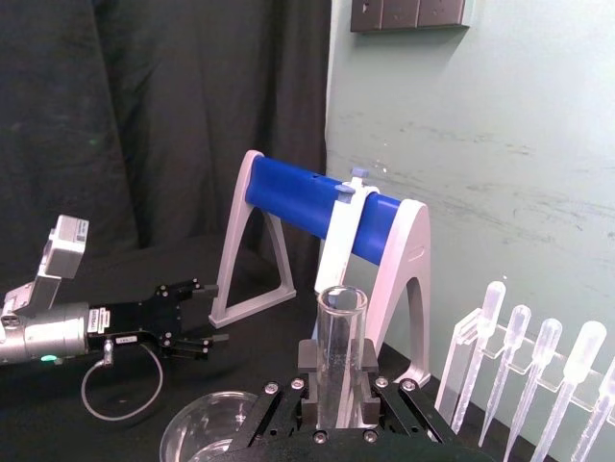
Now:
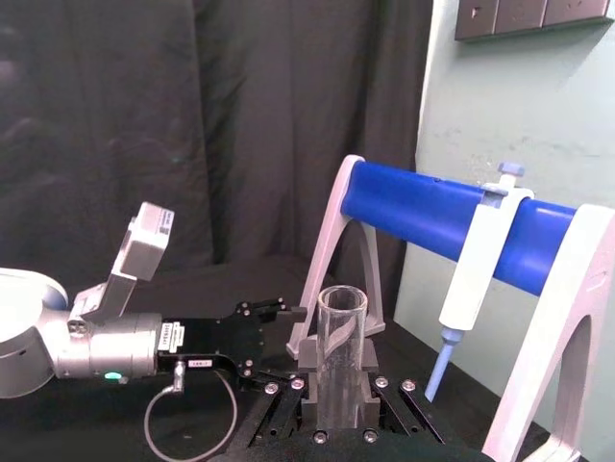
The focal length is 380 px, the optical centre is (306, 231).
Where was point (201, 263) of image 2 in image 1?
[126, 247]
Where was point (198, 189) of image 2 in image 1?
[116, 178]
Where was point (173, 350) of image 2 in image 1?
[101, 331]
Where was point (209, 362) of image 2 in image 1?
[134, 338]
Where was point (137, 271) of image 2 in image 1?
[61, 272]
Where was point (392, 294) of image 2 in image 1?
[313, 262]
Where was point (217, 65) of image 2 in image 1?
[124, 57]
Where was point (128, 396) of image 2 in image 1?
[63, 371]
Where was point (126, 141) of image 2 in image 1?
[35, 136]
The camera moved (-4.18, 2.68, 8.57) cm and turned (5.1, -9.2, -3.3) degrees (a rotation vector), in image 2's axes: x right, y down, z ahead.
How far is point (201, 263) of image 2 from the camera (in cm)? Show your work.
In image 1: (126, 247)
Lens distortion: small
Corrected for the turn = (126, 247) rotated by (-5.1, 9.2, 3.3) degrees = (194, 271)
Disparity in y = 271 - 263 = 8 px, too small to triangulate
Depth by eye ≈ 81.1 cm
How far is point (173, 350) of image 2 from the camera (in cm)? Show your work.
In image 1: (101, 331)
Lens distortion: small
Corrected for the turn = (101, 331) rotated by (-5.1, 9.2, 3.3) degrees = (164, 350)
Disparity in x = 164 - 173 = -9 px, too small to triangulate
Depth by eye ≈ 34.5 cm
